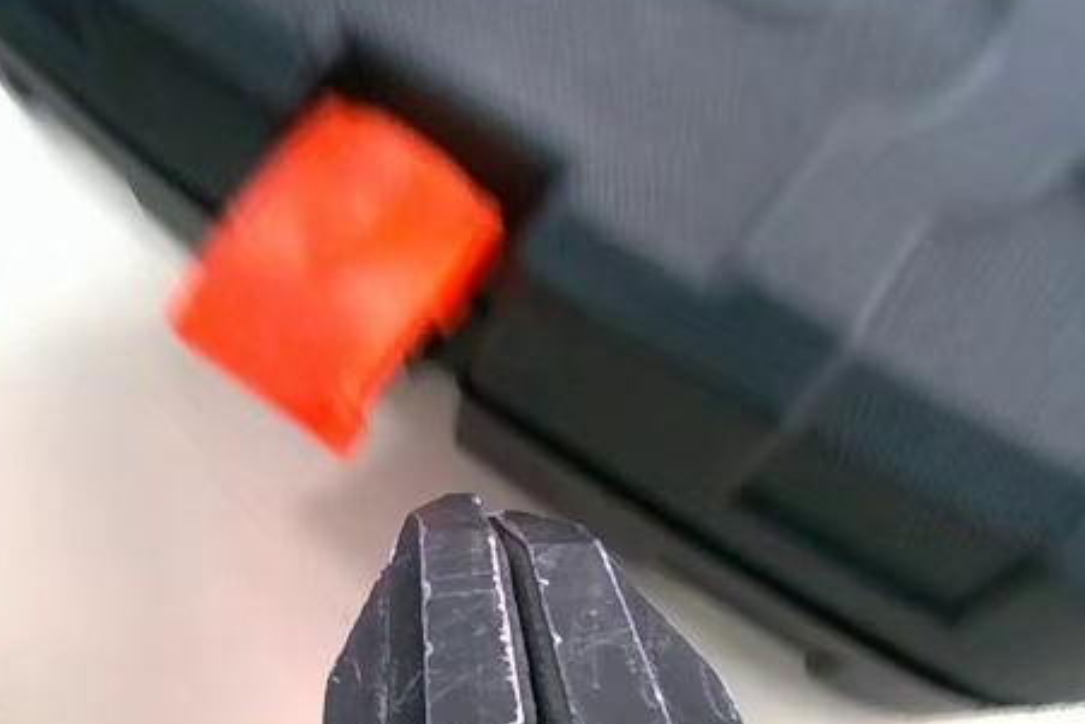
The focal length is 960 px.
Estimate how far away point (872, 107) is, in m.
0.11
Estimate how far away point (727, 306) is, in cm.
10.5
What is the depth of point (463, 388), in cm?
13.9
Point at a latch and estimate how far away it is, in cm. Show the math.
Position in the image: (340, 270)
Edges: (252, 390), (431, 143)
Apparent size = sqrt((431 - 252)^2 + (390 - 143)^2) = 305 px
Physical size: about 3.7 cm
Distance = focal length * physical size / apparent size = 960 * 3.7 / 305 = 11.6 cm
